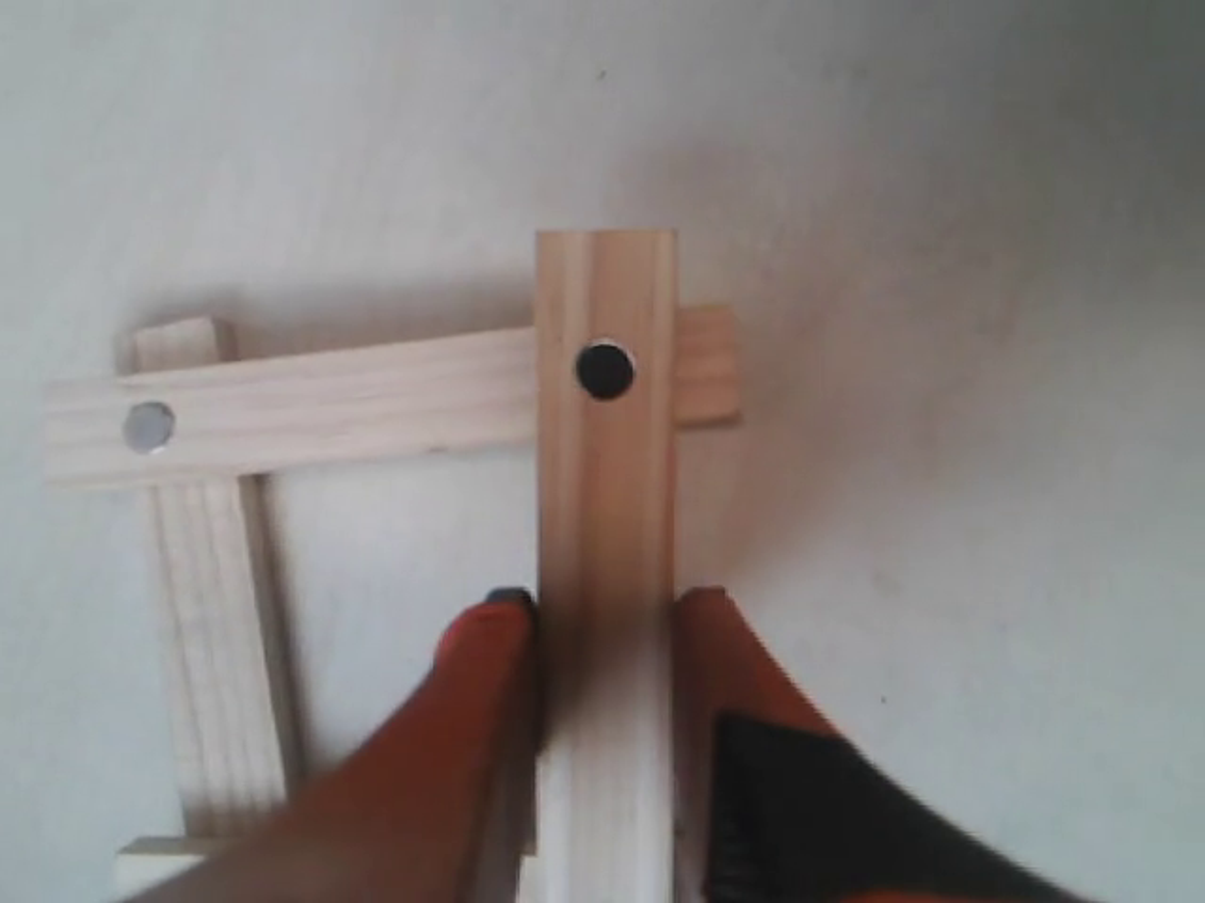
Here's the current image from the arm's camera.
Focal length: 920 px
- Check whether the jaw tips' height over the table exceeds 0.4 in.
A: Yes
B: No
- A: Yes
